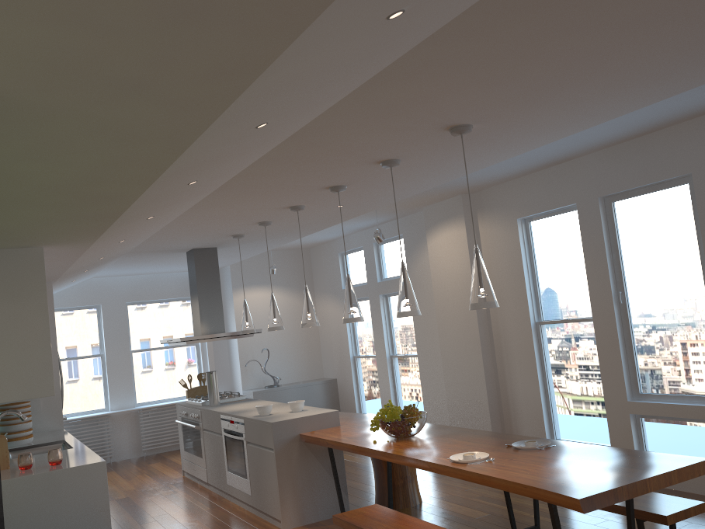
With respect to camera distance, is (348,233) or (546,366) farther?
(348,233)

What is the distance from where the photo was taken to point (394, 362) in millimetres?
8787

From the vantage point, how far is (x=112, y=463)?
30.2 feet

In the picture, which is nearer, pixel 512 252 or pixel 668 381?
pixel 668 381

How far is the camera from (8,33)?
1501 millimetres

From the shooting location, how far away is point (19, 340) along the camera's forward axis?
4.38 metres

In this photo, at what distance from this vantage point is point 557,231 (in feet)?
20.8

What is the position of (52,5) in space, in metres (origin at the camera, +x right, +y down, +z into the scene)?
(-0.62, -0.53, 1.40)

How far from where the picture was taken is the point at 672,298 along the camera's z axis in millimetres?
5300

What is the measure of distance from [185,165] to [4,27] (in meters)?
1.50

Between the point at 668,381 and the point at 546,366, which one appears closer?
the point at 668,381

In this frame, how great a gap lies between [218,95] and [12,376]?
3139 millimetres

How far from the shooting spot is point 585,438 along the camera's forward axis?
6.13m

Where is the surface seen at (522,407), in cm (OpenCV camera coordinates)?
(164, 138, 668)

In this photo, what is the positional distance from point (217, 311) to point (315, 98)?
5.15m

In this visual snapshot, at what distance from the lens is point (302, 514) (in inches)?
213

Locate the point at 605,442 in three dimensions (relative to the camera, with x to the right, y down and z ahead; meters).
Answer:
(2.16, 1.52, 5.94)

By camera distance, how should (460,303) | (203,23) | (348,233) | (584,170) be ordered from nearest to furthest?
(203,23)
(584,170)
(460,303)
(348,233)

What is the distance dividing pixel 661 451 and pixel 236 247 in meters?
4.75

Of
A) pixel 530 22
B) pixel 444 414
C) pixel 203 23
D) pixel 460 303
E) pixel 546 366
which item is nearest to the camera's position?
pixel 203 23

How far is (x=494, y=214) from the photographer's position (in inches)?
270

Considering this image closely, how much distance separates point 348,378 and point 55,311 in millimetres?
4135

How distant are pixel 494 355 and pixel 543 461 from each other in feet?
11.1
